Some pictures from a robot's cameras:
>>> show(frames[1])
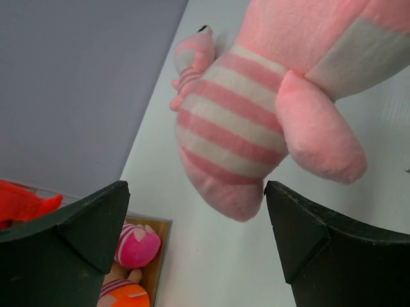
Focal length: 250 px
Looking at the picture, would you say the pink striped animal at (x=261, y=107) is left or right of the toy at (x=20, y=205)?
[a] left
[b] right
b

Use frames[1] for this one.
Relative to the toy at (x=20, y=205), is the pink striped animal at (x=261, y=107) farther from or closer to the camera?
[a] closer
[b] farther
a

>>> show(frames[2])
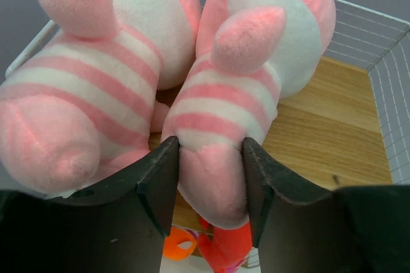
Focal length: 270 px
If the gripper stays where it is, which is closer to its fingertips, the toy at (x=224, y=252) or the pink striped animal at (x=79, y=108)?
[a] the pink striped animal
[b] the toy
a

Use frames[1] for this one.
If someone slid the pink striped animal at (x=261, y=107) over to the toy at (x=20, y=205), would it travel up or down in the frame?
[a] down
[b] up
a

